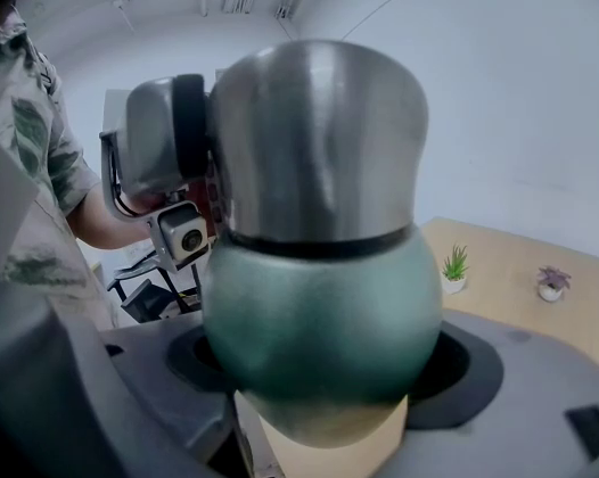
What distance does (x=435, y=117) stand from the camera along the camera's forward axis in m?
0.59

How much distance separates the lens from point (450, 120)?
531 millimetres

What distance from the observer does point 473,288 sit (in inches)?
12.37

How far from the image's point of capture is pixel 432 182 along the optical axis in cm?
76.0

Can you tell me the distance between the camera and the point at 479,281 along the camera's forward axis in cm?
32.1

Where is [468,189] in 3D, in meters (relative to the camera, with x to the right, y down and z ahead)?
(0.820, -0.231, 0.582)

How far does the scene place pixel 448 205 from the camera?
713 mm

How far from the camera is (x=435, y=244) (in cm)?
55.4

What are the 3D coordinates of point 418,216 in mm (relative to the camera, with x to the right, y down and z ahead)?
(748, -132, 924)

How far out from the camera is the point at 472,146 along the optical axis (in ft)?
1.61

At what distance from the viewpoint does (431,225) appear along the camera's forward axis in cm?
70.3

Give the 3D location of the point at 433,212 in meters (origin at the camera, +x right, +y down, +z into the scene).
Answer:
(0.776, -0.147, 0.814)
